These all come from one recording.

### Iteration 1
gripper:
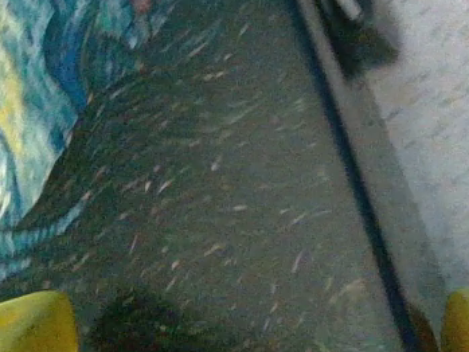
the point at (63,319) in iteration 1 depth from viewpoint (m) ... 0.09

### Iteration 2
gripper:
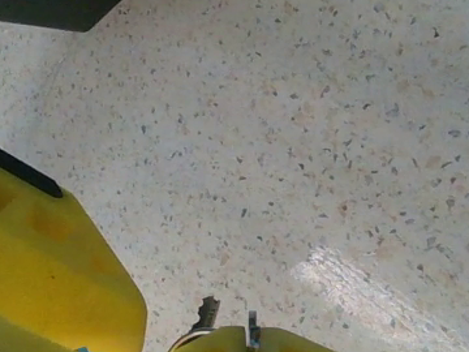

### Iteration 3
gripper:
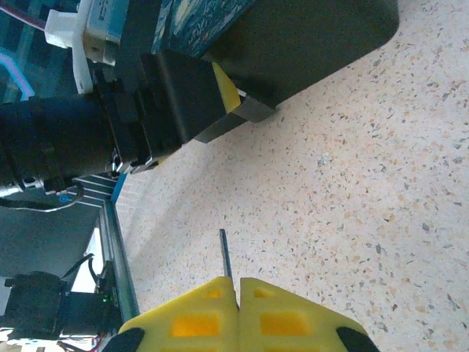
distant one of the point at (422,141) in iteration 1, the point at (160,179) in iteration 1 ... point at (422,141) in iteration 1

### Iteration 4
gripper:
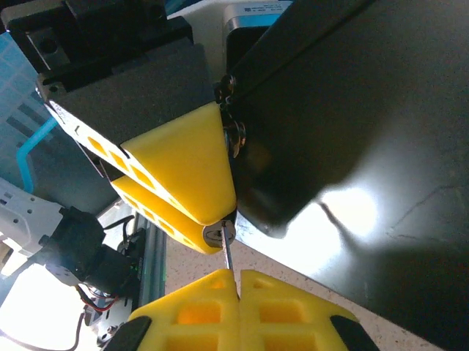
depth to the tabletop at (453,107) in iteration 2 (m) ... 0.15
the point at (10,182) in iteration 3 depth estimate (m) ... 0.17
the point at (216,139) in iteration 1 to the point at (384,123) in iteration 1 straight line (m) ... 0.09
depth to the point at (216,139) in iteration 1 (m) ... 0.10
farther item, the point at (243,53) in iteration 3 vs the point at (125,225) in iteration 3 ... point at (125,225) in iteration 3
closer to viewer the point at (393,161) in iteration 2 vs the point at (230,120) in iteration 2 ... point at (393,161) in iteration 2
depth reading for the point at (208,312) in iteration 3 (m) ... 0.07
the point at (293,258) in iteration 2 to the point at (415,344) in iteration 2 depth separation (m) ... 0.03
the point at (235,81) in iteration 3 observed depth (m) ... 0.24
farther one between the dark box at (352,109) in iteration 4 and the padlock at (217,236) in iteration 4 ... padlock
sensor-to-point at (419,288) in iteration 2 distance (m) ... 0.17
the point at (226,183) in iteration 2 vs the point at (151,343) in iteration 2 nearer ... point at (226,183) in iteration 2
